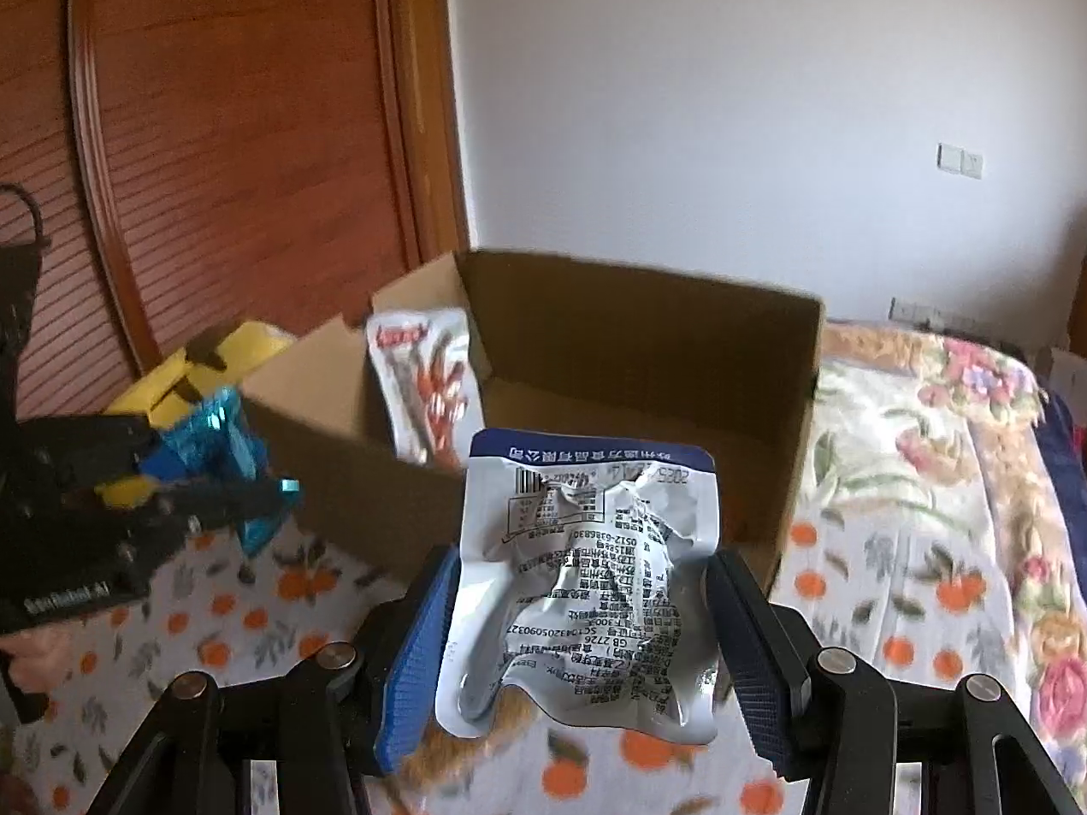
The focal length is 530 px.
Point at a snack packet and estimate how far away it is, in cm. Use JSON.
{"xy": [428, 383], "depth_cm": 34.9}
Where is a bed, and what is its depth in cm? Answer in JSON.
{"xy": [899, 538], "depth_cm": 30.2}
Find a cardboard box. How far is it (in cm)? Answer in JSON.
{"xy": [599, 401], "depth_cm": 44.6}
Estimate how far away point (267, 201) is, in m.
0.77
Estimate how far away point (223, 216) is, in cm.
69.1
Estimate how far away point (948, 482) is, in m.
0.69
